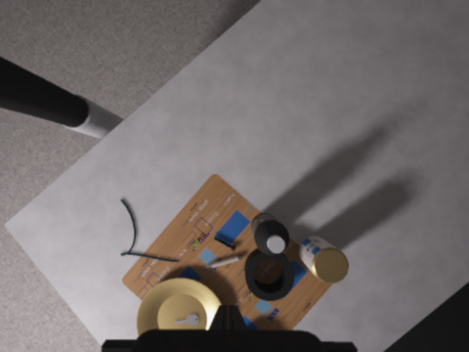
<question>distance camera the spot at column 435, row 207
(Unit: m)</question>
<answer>around 0.62 m</answer>
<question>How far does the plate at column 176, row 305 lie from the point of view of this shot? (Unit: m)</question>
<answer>around 0.61 m</answer>
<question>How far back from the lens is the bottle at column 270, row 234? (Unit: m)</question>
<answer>around 0.47 m</answer>
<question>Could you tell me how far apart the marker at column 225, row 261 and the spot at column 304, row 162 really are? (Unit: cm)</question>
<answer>around 31 cm</answer>
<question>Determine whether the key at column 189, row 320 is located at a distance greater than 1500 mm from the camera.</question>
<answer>no</answer>
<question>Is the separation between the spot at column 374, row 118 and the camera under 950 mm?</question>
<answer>yes</answer>
